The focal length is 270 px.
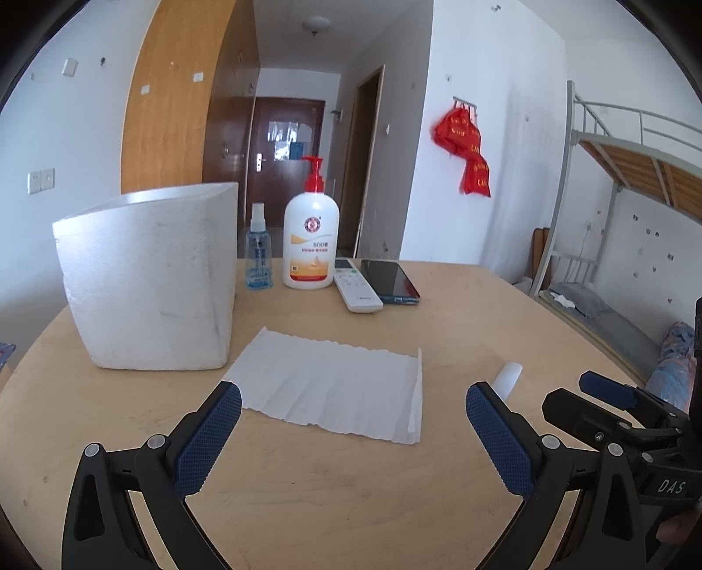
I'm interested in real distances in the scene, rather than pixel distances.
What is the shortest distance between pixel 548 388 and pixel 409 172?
5.269ft

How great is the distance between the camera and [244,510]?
124 millimetres

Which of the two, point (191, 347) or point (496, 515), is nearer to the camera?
point (496, 515)

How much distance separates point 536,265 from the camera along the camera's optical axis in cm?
206.4

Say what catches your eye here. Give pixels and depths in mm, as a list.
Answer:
- counter [307, 482]: 152 mm
- foam box [149, 281]: 172 mm
- white tissue [334, 388]: 236 mm

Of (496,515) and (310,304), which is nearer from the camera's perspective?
(496,515)

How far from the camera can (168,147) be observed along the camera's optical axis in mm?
1087

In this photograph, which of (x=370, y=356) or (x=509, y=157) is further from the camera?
(x=509, y=157)

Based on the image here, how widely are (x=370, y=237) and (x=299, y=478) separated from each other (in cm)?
218.7

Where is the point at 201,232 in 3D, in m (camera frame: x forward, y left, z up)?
(0.171, 0.111, 0.054)

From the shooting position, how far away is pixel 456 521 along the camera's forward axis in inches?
5.08

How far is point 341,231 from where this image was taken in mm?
3073

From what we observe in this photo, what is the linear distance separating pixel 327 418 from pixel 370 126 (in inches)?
119.16

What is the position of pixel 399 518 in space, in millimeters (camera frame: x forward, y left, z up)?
(133, -30, -138)

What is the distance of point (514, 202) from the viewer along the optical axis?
5.845ft

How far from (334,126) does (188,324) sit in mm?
4051

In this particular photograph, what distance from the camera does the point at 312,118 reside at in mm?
3212

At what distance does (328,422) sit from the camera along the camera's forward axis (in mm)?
201
